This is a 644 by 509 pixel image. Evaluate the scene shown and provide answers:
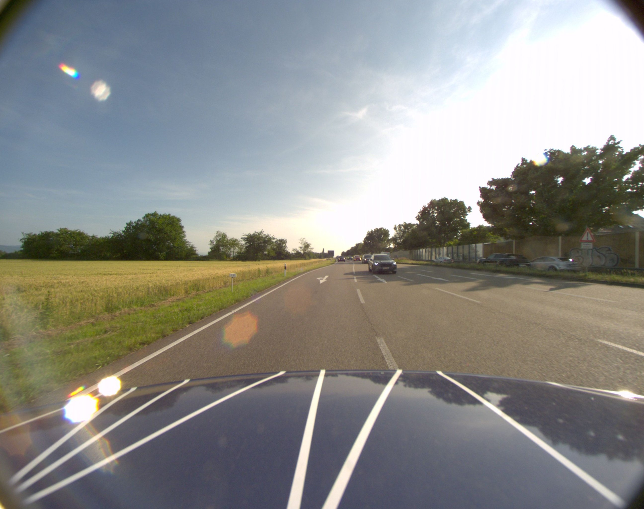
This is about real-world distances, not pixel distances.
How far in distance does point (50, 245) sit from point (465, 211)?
124 meters

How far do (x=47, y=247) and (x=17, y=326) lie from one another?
104690 millimetres

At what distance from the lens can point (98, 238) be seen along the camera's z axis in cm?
7441

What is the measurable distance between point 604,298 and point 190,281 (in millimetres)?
16227

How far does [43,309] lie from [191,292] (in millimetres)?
4912

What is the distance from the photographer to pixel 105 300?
630cm

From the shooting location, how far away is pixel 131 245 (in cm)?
6564

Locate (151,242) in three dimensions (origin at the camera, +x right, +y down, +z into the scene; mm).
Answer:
(-50588, -4291, 66765)

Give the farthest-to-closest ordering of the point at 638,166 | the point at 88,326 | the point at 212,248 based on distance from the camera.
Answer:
the point at 212,248, the point at 638,166, the point at 88,326

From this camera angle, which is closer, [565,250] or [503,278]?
[503,278]

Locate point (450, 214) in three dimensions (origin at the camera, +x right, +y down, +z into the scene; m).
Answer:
(30.97, -10.36, 55.06)

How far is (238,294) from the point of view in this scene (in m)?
9.75

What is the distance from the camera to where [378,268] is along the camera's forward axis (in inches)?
766

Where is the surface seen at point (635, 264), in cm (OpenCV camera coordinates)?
(2474, 61, 1789)

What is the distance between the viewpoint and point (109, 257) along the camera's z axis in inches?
2857

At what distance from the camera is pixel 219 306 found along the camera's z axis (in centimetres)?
736

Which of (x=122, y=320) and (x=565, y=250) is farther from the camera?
(x=565, y=250)

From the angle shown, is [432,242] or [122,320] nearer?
[122,320]

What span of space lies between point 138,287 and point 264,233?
5589 cm

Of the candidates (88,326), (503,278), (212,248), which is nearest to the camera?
(88,326)

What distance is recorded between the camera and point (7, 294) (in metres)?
7.93

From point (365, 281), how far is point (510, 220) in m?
28.4

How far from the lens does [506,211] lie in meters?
31.7
